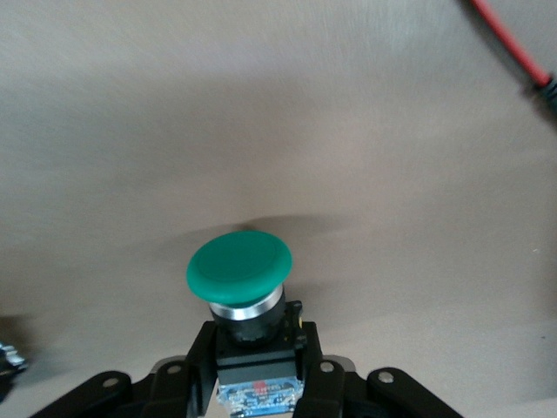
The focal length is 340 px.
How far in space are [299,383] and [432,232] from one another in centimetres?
8.9

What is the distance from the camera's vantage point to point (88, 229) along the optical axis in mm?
144

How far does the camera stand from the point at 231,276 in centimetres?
11.9

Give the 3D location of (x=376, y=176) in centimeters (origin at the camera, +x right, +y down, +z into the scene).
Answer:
(4.0, -1.5, 14.1)

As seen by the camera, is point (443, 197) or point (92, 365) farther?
point (92, 365)

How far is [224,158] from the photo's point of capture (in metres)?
0.134

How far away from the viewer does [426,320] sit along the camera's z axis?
17.8 cm

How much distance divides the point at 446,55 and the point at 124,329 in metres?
0.187

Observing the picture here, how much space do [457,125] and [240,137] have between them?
3.39 inches

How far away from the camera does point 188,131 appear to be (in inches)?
5.07

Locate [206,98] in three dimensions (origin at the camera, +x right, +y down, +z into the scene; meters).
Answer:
(-0.027, -0.042, 0.124)

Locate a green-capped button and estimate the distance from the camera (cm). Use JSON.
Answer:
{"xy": [240, 266], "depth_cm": 12.3}

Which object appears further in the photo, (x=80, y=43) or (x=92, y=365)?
(x=92, y=365)

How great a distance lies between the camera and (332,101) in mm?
127

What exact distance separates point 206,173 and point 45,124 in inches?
2.41

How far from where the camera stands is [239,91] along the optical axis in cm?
12.3

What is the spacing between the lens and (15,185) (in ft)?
0.439

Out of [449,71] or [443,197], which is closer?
[449,71]
